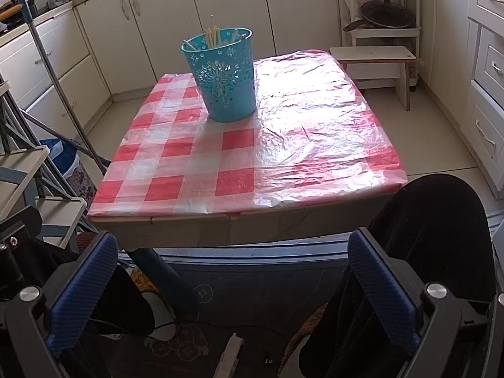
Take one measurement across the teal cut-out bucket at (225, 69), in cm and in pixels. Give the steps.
True size ~ 11.0 cm
Edge pixels: (196, 83), (253, 68)
Size in the image = sqrt((253 - 196)**2 + (83 - 68)**2) = 59 px
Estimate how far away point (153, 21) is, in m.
1.439
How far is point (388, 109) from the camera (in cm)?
116.2
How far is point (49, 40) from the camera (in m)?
1.217
